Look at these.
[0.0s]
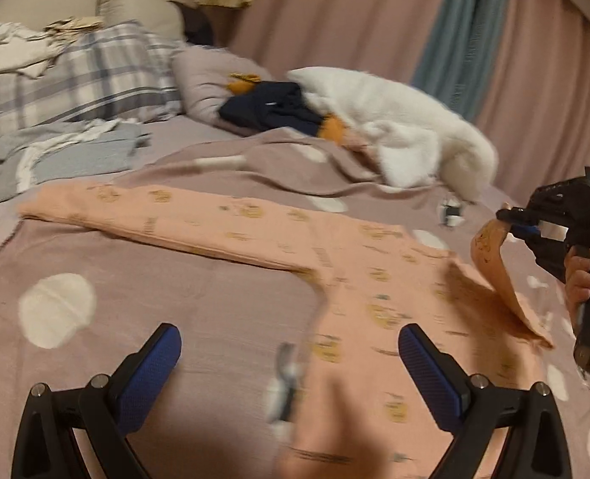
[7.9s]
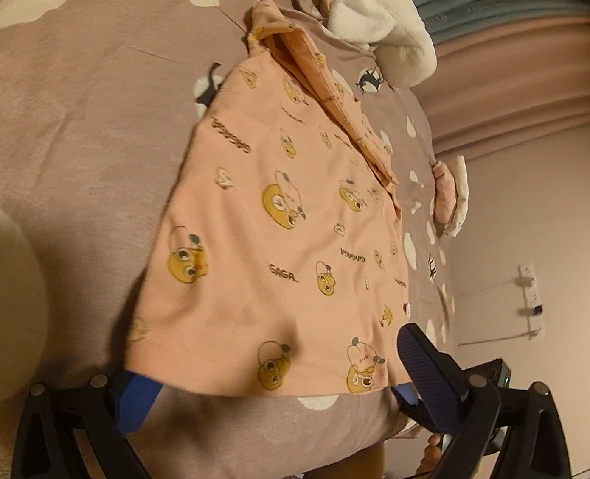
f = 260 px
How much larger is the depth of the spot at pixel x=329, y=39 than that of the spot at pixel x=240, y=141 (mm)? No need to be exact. 282 mm
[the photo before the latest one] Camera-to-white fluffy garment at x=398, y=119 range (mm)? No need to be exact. 509 mm
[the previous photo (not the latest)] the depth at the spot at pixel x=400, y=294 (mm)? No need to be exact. 256 mm
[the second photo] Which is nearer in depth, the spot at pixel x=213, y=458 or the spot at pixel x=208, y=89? the spot at pixel x=213, y=458
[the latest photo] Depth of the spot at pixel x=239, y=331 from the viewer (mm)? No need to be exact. 113 mm
